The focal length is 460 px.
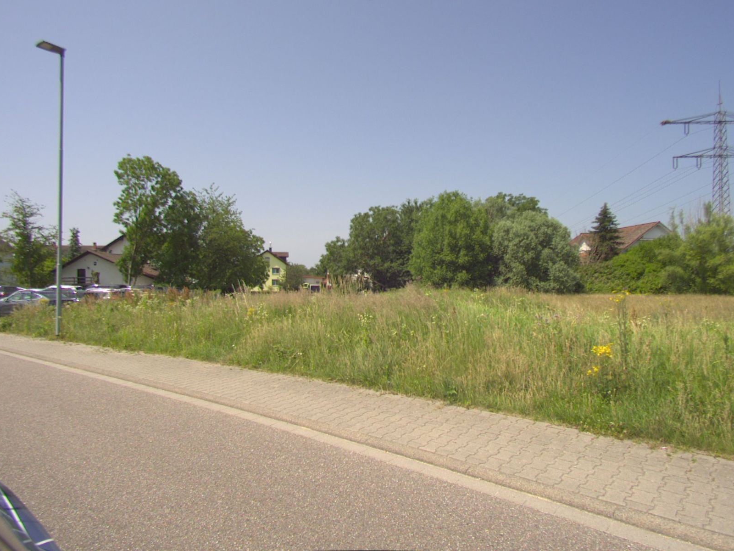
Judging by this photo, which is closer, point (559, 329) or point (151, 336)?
point (559, 329)

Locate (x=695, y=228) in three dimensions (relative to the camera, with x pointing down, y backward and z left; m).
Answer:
(-4.59, -46.36, -33.44)

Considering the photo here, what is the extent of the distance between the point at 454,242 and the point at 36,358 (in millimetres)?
38090

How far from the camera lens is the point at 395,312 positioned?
728cm

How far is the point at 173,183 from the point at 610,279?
172 ft

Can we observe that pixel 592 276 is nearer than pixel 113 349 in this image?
No

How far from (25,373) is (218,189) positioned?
52011mm

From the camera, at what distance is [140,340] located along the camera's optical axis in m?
9.98

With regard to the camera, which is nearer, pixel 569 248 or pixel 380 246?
pixel 569 248

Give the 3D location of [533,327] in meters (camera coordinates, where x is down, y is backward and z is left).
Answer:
(0.74, -6.76, -2.47)

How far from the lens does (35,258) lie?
55330 mm

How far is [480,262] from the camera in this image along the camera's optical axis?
146ft

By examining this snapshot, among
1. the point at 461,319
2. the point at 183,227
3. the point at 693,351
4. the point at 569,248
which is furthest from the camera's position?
the point at 183,227

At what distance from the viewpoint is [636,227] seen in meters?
74.6

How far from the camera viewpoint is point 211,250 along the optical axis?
54628 millimetres

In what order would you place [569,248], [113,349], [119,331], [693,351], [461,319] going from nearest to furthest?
[693,351] < [461,319] < [113,349] < [119,331] < [569,248]

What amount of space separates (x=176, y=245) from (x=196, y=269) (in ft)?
11.5

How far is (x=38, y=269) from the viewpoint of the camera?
178 feet

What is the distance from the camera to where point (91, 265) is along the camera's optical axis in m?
59.1

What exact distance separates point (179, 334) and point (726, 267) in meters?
54.2

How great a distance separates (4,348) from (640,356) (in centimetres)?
1301

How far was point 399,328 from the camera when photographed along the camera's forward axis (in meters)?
7.13

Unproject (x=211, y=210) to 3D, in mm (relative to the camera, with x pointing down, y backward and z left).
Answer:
(-7783, -56380, 19078)
